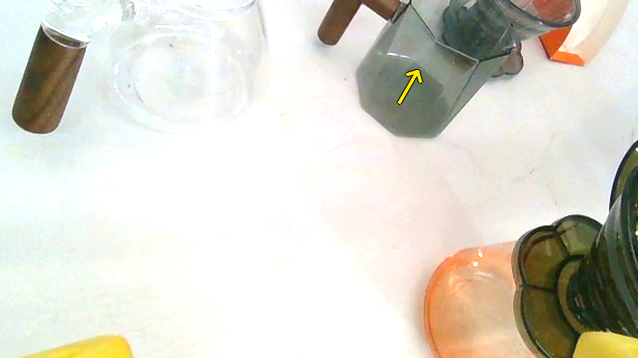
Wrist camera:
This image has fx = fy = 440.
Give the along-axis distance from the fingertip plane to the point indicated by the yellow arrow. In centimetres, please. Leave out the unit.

24.5

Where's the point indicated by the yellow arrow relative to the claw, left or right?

right

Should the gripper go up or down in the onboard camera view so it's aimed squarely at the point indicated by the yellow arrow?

up

